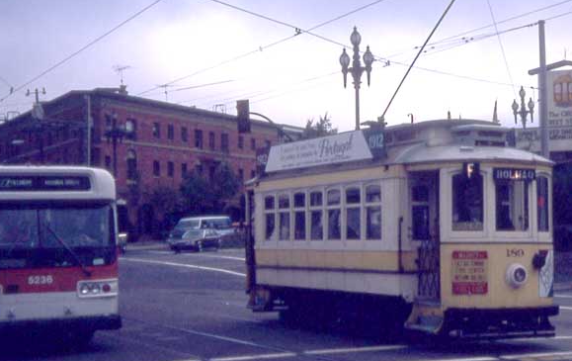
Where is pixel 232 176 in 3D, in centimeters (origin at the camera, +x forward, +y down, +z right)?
(7730, -30, -411)

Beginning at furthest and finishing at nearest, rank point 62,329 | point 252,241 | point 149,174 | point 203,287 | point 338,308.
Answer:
1. point 149,174
2. point 203,287
3. point 252,241
4. point 338,308
5. point 62,329

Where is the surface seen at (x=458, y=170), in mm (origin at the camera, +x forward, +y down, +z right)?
(16050, -158, 2746)

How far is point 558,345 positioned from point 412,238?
284 centimetres

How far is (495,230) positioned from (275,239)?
19.3ft

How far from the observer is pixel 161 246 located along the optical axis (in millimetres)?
70819

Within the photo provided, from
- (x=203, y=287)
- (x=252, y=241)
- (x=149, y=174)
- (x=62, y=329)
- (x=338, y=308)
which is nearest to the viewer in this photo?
(x=62, y=329)

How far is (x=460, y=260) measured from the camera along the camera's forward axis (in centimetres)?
1565

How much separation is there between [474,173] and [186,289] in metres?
19.3

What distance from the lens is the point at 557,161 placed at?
148ft

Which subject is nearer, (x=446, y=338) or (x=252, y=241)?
(x=446, y=338)

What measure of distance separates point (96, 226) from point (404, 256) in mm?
4950

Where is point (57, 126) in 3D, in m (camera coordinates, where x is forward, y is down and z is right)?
(49.04, -2.66, -11.20)

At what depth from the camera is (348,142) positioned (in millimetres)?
18057

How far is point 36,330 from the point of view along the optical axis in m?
14.8

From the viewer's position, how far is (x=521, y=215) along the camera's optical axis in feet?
53.7

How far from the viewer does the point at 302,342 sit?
16.9 m

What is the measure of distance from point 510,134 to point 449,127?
1752mm

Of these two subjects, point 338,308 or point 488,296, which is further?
point 338,308

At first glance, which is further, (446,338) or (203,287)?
(203,287)

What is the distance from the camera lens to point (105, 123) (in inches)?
2649

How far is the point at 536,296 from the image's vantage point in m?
15.9

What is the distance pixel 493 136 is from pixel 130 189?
58086 millimetres
